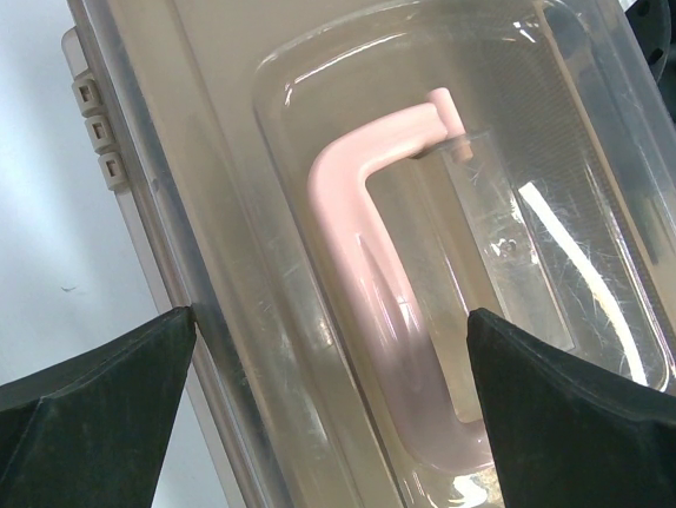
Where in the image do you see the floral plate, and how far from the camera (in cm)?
I don't see a floral plate.

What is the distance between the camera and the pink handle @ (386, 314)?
Roughly 12.8 cm

